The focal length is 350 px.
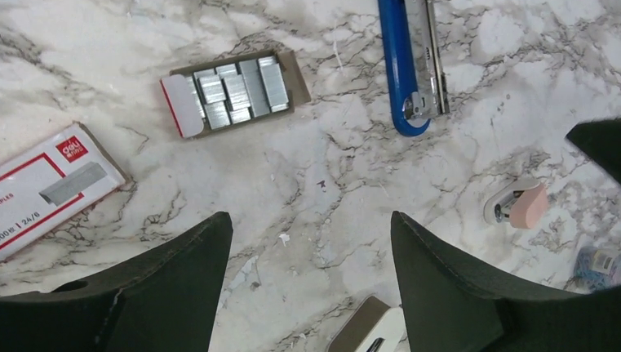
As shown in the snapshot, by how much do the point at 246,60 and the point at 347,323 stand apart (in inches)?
8.16

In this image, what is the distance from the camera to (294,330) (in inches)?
10.17

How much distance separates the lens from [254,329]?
24.4 centimetres

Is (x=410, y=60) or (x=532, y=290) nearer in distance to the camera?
(x=532, y=290)

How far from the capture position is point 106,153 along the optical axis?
0.191 metres

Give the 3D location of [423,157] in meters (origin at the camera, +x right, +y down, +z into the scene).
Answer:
(0.098, -0.016, 0.300)

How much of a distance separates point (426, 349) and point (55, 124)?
0.201 m

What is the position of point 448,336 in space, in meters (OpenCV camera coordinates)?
(0.031, 0.036, 0.079)

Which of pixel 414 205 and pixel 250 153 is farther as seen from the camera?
pixel 414 205

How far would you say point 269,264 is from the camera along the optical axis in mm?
245

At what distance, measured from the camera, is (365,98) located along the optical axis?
0.881 feet

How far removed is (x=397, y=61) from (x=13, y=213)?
249 mm

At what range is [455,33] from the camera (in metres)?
0.305

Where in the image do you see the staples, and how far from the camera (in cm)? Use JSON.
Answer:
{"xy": [239, 91], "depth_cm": 21.7}

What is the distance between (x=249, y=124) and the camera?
0.231 meters

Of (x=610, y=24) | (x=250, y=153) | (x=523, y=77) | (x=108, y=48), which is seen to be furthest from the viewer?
(x=610, y=24)

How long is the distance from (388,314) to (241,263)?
0.116 meters

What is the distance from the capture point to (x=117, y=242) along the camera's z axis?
203 millimetres
